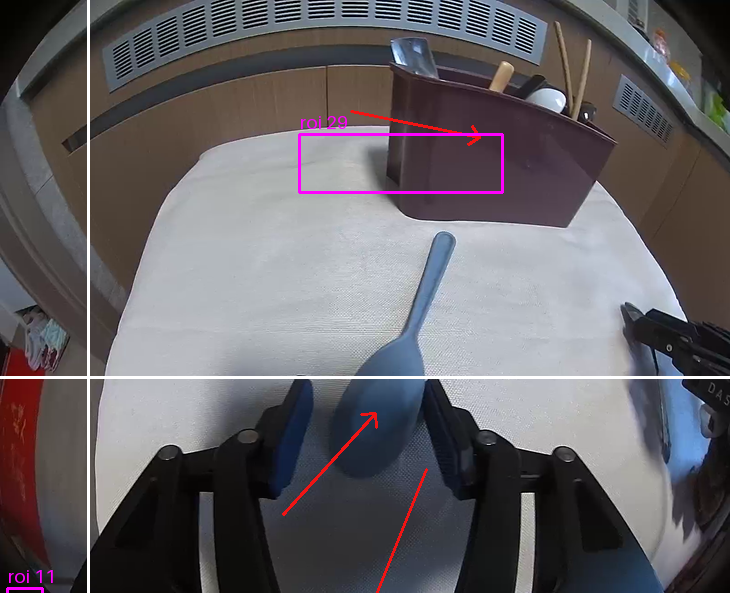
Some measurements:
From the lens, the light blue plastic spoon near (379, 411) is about 10.7 cm away.
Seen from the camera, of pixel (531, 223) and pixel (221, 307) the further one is pixel (531, 223).
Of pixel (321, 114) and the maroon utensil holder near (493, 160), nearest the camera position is the maroon utensil holder near (493, 160).
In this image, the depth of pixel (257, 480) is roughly 6.3 cm.
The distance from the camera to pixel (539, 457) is 6.8 cm.
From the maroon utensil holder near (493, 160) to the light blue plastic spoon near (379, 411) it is 16.7 cm.
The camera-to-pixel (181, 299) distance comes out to 15.1 cm.
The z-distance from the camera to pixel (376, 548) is 8.5 cm.
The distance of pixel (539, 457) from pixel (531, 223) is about 20.4 cm.
